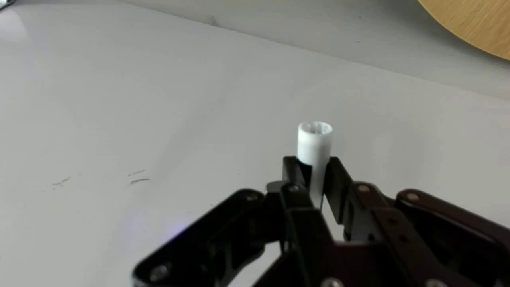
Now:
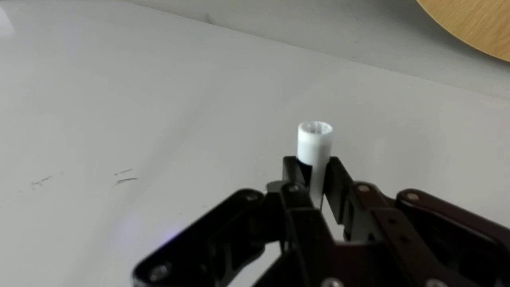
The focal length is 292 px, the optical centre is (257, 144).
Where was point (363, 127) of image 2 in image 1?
[363, 128]
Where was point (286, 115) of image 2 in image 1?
[288, 117]
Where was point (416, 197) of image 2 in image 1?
on the gripper
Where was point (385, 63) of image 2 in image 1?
[386, 63]
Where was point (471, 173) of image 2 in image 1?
[467, 172]
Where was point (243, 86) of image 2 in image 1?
[247, 89]
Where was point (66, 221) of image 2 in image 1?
[85, 218]
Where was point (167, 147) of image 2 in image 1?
[176, 148]
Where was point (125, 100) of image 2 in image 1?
[135, 104]
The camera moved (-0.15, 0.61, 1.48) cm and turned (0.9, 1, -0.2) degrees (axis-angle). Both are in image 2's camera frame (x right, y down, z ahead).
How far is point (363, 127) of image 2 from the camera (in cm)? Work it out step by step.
Same point in image 1: (363, 128)
Lens distortion: small
Without the rotation = (363, 128) rotated by (-0.9, -1, 0.2) degrees = (357, 133)
Shift in x = 357 - 363 = -6 px, too small to triangulate
Depth by eye ≈ 32.7 cm
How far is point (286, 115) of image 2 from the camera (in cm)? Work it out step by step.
Same point in image 1: (288, 117)
Lens distortion: small
Without the rotation = (288, 117) rotated by (-0.9, -1, 0.2) degrees = (283, 122)
Shift in y = 122 - 115 = 7 px, too small to triangulate
Depth by eye ≈ 32.3 cm
